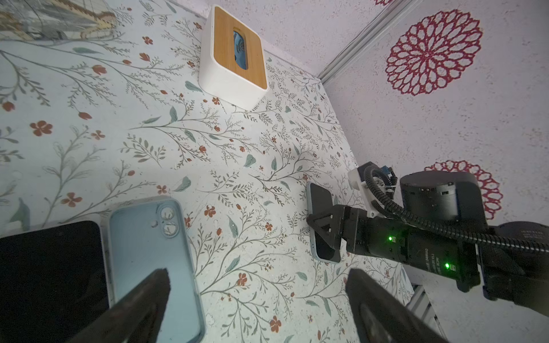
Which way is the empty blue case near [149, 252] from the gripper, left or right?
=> Left.
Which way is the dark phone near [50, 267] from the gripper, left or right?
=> Left.
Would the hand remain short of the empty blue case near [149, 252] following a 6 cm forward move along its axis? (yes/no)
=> Yes.
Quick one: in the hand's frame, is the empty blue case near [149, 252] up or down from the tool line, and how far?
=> 82 mm down.
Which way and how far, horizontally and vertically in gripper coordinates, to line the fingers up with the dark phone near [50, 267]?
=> 174 mm left; 54 mm down.
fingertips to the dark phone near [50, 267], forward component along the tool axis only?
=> 51 mm.
